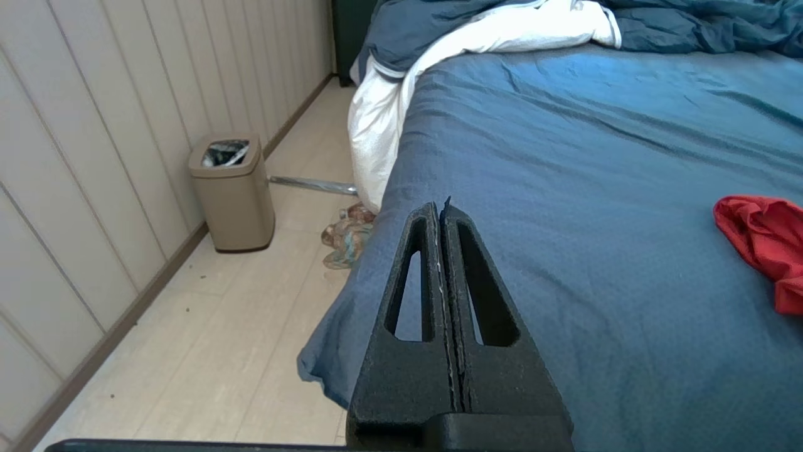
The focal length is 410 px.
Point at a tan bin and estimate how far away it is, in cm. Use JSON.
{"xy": [233, 191], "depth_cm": 100.3}
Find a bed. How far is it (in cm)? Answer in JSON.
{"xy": [564, 157], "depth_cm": 53.0}
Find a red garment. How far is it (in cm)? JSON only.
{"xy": [762, 241], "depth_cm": 38.8}
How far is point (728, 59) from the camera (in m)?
0.898
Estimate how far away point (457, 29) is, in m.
0.847
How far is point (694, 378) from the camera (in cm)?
34.9
